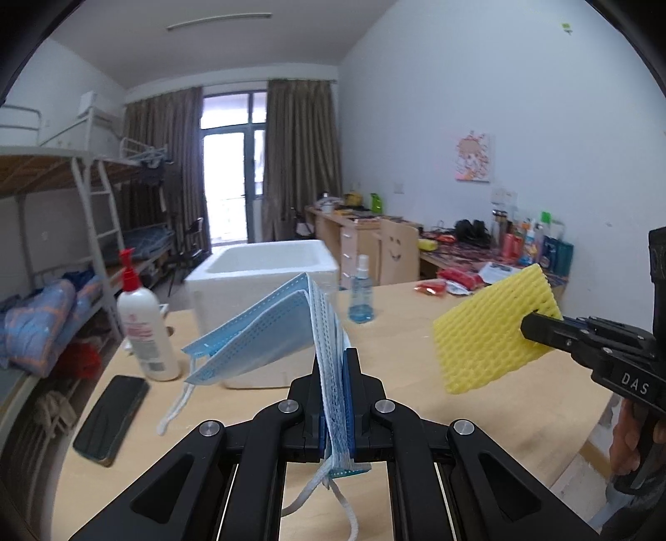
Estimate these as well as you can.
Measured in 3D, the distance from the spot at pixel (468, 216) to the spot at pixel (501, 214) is 0.45 m.
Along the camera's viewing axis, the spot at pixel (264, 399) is 0.31 m out.
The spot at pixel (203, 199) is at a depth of 3.20 m.
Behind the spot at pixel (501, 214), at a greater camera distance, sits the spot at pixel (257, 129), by 2.17 m.
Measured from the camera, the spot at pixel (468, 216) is 1.42 m away.
